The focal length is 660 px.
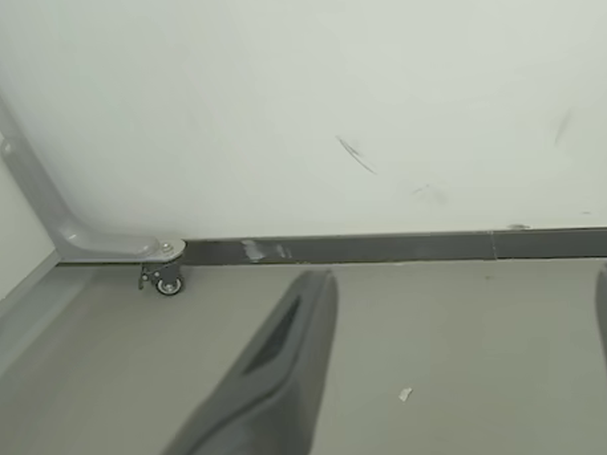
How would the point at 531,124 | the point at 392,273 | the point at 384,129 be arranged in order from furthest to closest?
the point at 392,273
the point at 384,129
the point at 531,124

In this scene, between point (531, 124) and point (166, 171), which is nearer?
point (531, 124)

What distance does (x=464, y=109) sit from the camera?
2.378 feet

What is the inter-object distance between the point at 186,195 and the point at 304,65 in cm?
28.3

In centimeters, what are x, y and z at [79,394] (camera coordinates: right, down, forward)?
(-27.4, 20.9, 87.1)

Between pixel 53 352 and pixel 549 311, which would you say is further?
pixel 53 352

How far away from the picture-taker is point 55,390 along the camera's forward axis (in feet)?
2.924

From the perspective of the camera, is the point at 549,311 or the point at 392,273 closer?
the point at 549,311

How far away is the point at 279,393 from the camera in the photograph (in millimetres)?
85

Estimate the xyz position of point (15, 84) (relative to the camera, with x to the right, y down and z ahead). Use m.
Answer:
(-0.362, -0.183, 0.930)

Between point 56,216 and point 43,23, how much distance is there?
10.61 inches

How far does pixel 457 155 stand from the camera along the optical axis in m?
0.764

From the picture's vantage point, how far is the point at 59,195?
3.318ft

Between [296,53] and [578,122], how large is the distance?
322 mm

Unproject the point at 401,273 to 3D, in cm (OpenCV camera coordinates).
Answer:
(13.1, 6.0, 86.2)

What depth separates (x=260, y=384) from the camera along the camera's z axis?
86 mm

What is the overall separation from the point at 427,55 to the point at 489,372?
34.8 cm

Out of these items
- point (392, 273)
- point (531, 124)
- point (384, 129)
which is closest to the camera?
point (531, 124)

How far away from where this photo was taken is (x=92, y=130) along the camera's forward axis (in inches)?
36.80

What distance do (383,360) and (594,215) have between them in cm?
30.5

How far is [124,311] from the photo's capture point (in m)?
0.989

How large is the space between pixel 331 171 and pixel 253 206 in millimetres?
136

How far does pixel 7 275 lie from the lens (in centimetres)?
94.6
